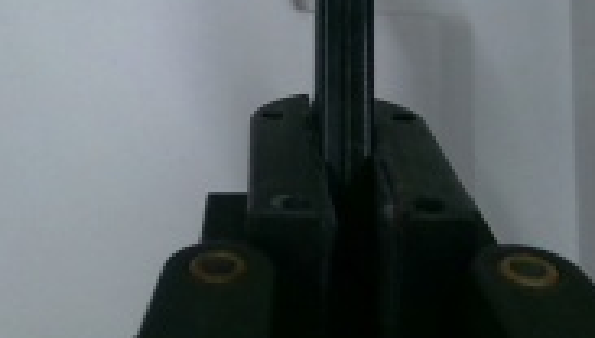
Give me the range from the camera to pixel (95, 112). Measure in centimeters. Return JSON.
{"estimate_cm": 11.0}
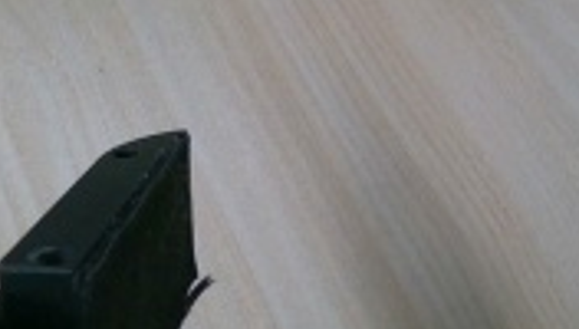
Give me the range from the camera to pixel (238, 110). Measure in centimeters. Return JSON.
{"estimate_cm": 17.6}
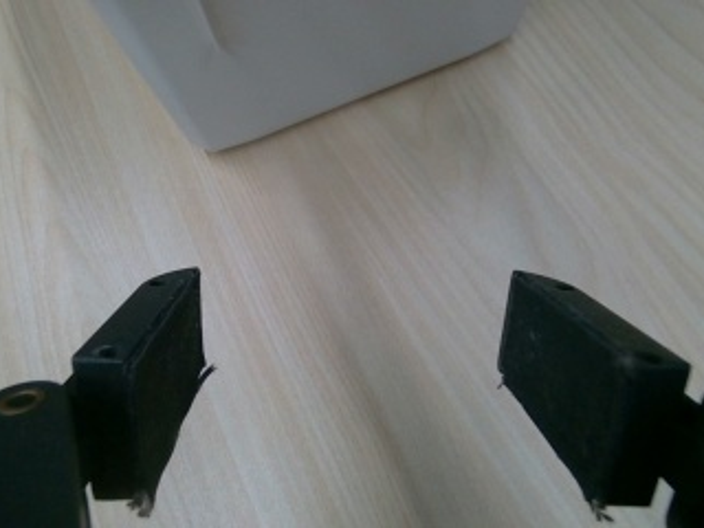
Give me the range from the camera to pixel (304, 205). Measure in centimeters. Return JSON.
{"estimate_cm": 20.6}
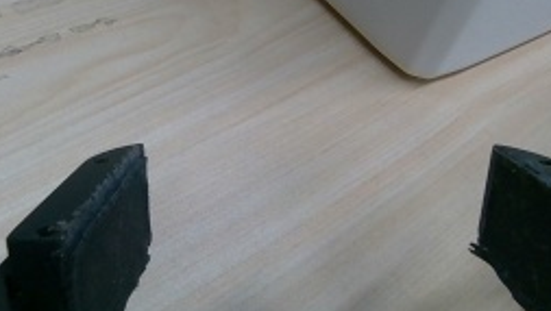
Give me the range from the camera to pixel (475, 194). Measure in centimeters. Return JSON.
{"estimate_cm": 17.0}
